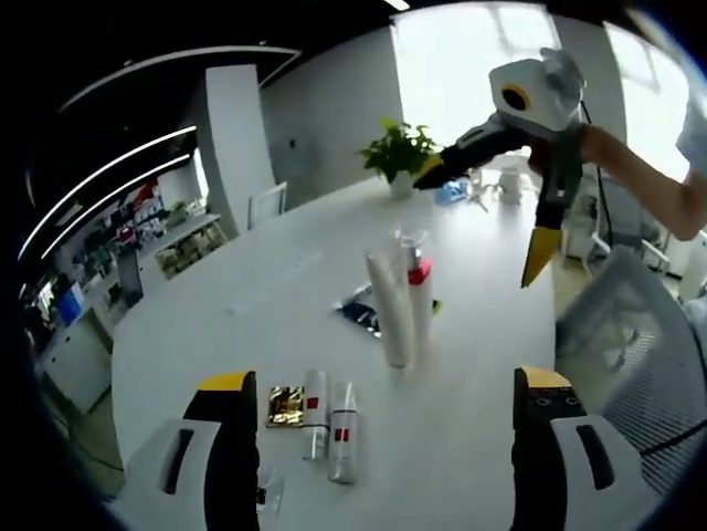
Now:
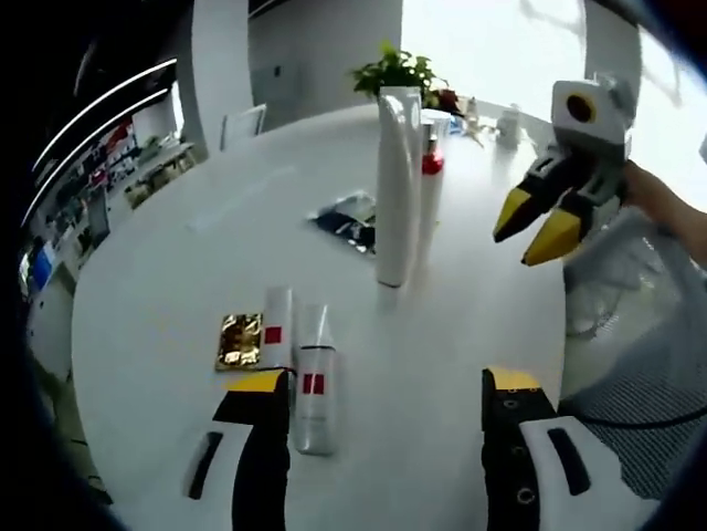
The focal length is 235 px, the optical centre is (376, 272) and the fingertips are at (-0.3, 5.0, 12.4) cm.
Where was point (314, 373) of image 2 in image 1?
[343, 428]
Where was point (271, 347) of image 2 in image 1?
[311, 411]
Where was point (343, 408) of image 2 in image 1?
[366, 455]
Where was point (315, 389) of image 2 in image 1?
[343, 439]
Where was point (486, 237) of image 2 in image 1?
[487, 305]
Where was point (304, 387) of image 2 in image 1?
[335, 437]
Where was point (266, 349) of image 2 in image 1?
[308, 412]
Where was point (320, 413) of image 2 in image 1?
[346, 454]
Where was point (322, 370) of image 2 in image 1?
[348, 426]
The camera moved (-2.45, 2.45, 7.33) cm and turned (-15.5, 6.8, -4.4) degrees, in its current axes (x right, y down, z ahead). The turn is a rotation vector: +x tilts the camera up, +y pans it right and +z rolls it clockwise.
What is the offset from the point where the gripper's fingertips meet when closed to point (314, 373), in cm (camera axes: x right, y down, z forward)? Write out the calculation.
Same point in image 1: (343, 428)
Lens distortion: too large to triangulate
Estimated depth ≈ 15.3 cm
Right of the camera ≈ -4.4 cm
Down from the camera ≈ 7.2 cm
From the fingertips = (right, down, depth) - fingertips = (-4.4, 7.2, 15.3) - (-0.3, 5.0, 12.4) = (-4.1, 2.2, 2.9) cm
Would the fingertips close on that exact spot? no
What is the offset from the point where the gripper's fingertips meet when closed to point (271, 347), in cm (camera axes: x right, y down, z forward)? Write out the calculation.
Same point in image 1: (311, 411)
Lens distortion: too large to triangulate
Estimated depth ≈ 16.6 cm
Right of the camera ≈ -8.4 cm
Down from the camera ≈ 6.0 cm
From the fingertips = (right, down, depth) - fingertips = (-8.4, 6.0, 16.6) - (-0.3, 5.0, 12.4) = (-8.1, 1.0, 4.2) cm
Would the fingertips close on that exact spot? no
